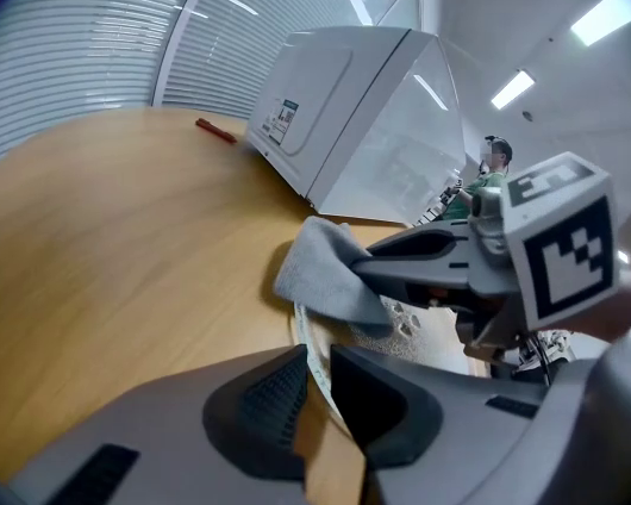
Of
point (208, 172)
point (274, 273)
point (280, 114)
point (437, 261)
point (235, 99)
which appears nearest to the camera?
point (437, 261)

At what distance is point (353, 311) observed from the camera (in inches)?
5.26

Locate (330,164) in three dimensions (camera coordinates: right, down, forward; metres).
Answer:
(0.017, -0.100, 0.194)

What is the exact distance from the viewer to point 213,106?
54.6cm

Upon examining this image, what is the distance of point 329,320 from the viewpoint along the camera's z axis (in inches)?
5.49

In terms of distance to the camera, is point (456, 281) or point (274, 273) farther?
point (274, 273)

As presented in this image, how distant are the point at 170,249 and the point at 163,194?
0.077m

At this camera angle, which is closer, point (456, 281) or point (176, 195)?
point (456, 281)

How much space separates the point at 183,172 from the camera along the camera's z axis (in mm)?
187

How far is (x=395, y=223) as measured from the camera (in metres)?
0.468

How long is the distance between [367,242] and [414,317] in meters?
0.141

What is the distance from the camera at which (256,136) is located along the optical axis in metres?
0.303

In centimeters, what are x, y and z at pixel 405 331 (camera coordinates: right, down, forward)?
(9.4, 8.2, 16.7)

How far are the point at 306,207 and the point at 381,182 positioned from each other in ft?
0.383

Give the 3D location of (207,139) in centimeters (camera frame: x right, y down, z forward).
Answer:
(-21.0, -22.2, 28.9)

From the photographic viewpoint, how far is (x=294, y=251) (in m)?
0.136

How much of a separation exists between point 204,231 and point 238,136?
37.2cm

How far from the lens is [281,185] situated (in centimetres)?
28.2

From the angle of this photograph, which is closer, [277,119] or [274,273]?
[274,273]

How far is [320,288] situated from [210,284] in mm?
80

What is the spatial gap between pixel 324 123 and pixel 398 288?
19.8 centimetres

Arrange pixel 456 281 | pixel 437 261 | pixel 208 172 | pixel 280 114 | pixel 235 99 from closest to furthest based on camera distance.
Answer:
pixel 456 281 → pixel 437 261 → pixel 208 172 → pixel 280 114 → pixel 235 99

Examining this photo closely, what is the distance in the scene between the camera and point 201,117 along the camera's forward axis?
1.321 ft
